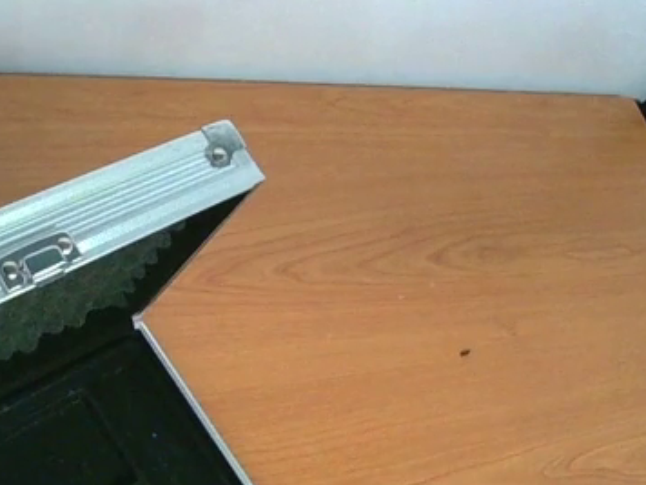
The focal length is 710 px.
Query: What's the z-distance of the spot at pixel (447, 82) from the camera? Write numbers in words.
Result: Thirty inches
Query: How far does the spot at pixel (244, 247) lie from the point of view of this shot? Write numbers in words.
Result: Twenty-two inches
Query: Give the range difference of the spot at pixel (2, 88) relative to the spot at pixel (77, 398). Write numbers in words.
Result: Five inches
